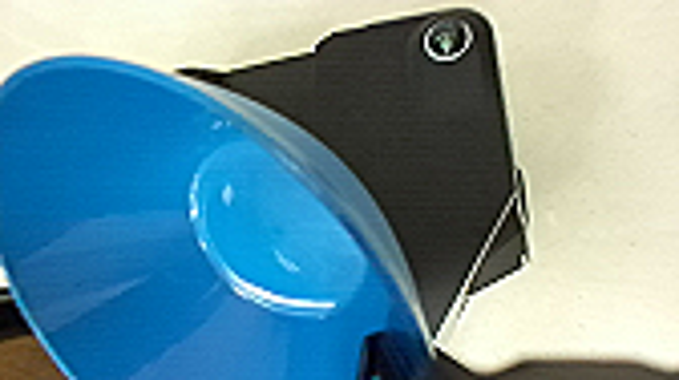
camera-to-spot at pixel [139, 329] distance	17.6 cm
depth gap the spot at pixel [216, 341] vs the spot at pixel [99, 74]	6.7 cm
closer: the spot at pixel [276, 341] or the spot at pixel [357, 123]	the spot at pixel [276, 341]
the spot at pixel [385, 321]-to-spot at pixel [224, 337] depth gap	5.5 cm
